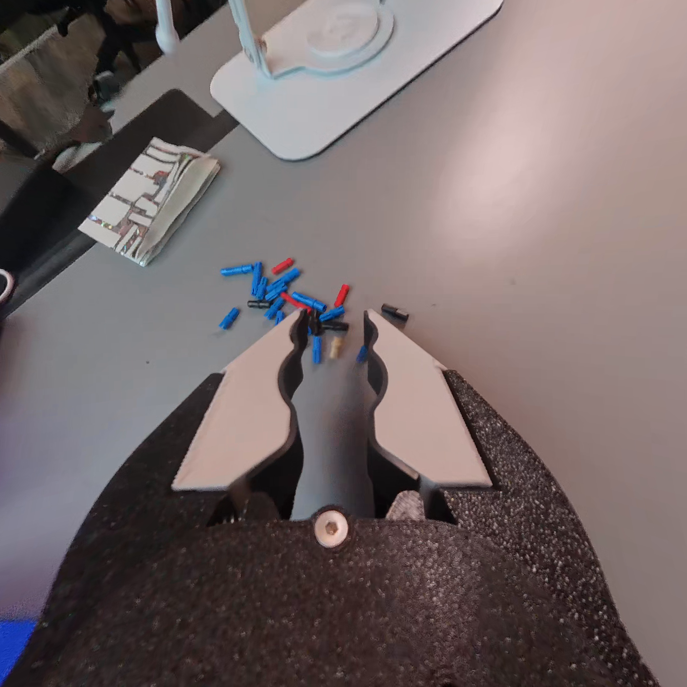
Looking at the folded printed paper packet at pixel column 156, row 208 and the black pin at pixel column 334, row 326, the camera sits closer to the black pin.
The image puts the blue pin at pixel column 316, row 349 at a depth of 167 mm.
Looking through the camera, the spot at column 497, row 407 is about 142 mm away.
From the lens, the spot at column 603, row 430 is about 130 mm away.
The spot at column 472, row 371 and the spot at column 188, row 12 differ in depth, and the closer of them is the spot at column 472, row 371.
